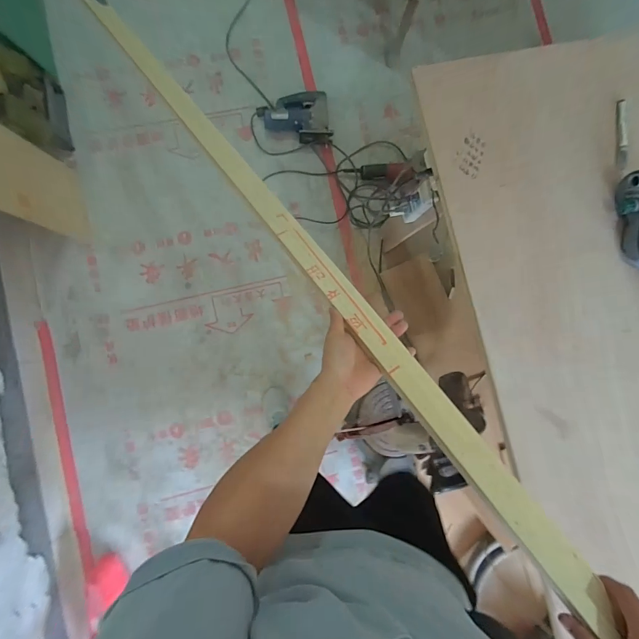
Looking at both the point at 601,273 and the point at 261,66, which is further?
the point at 261,66

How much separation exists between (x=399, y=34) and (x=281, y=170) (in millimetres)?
701

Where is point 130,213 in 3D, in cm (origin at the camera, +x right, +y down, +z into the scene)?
(-72.7, -40.7, 134.2)

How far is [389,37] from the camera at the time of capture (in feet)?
4.475

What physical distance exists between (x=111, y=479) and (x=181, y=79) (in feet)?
5.042

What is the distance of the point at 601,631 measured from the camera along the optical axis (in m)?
0.383

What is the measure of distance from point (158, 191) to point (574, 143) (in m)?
1.313

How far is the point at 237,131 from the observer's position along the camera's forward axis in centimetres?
135.1

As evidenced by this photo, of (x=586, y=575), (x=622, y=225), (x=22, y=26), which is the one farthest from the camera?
(x=22, y=26)

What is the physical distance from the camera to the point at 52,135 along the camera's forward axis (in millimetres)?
1255

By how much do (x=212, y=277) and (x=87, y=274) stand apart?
451 millimetres

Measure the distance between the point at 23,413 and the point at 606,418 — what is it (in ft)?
5.035

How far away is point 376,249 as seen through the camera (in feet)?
4.379

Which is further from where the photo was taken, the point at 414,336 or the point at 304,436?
the point at 414,336

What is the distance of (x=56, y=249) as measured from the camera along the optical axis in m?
1.271

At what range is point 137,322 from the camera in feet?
4.150

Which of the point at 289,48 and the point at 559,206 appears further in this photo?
the point at 289,48

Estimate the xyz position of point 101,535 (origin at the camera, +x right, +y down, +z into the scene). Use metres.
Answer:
(-0.736, 0.730, 1.175)

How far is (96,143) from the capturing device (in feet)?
4.397

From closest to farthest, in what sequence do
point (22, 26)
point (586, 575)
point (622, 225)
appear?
point (586, 575), point (622, 225), point (22, 26)

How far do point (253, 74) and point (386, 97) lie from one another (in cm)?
54.2

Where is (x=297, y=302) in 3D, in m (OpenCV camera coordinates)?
(-0.084, -0.065, 1.333)

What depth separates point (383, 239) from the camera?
1308 mm
